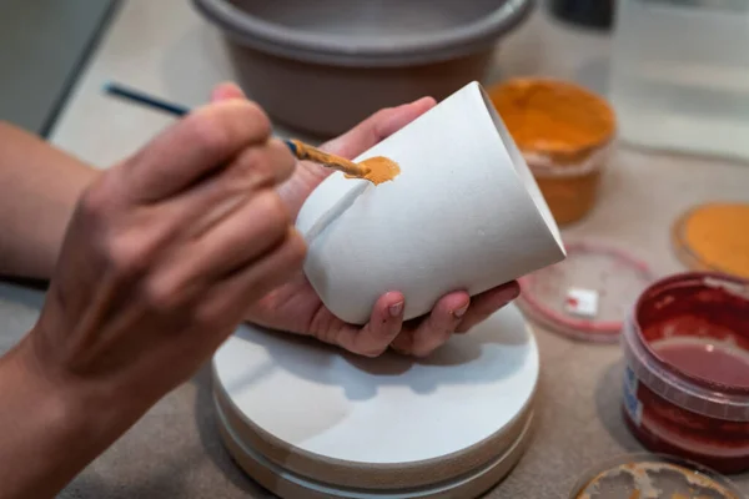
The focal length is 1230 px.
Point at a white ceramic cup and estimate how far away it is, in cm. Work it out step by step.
Pixel: (431, 215)
Edges: (308, 275), (528, 170)
Size in pixels = √((528 - 308)² + (275 - 170)²) = 244 px
True size ≈ 10.6 cm
Depth = focal length · true size / size in pixels = 1230 · 10.6 / 244 = 53.4 cm
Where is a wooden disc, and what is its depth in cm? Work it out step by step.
Pixel: (378, 403)
Edges: (221, 408), (531, 401)
Size in pixels = √((531 - 221)² + (408 - 401)²) = 310 px
True size ≈ 14.6 cm
Depth = focal length · true size / size in pixels = 1230 · 14.6 / 310 = 57.9 cm
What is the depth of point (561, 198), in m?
0.75
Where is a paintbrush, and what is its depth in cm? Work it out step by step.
Pixel: (291, 145)
Edges: (104, 87), (368, 172)
Size in pixels = √((368 - 104)² + (172 - 87)²) = 277 px
True size ≈ 11.8 cm
Depth = focal length · true size / size in pixels = 1230 · 11.8 / 277 = 52.4 cm
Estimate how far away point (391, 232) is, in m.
0.54
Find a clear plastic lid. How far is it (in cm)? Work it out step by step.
Pixel: (586, 291)
Edges: (522, 308), (651, 273)
Size in pixels = √((651 - 522)² + (308 - 273)²) = 134 px
True size ≈ 7.7 cm
Depth = focal length · true size / size in pixels = 1230 · 7.7 / 134 = 70.7 cm
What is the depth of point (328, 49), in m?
0.73
